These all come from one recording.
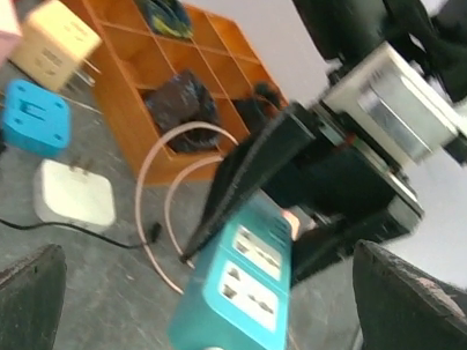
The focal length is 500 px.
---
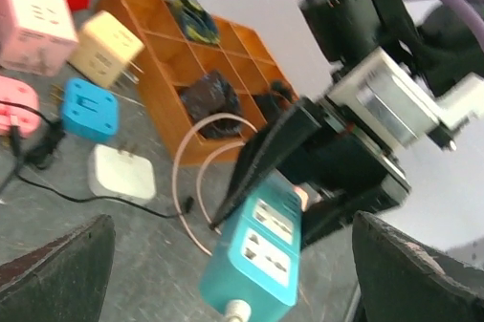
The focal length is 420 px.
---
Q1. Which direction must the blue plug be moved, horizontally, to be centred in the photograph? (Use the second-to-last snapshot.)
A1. right

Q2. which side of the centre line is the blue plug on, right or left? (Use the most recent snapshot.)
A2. left

